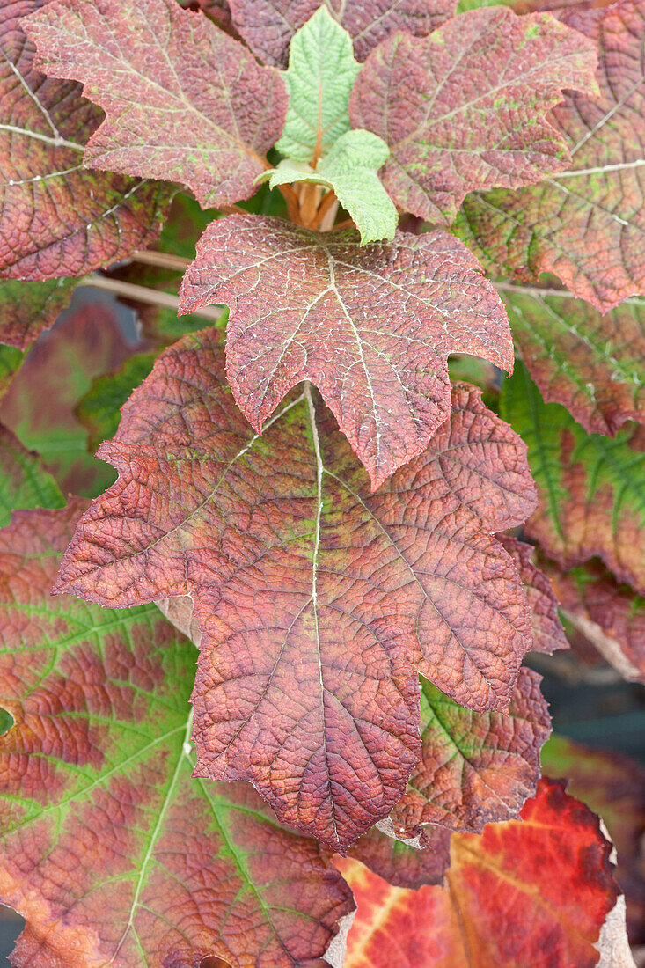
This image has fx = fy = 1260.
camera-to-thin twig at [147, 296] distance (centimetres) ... 47.6
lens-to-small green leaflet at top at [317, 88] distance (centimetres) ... 38.5
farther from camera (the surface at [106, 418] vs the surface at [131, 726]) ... surface at [106, 418]
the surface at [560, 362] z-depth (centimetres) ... 43.2
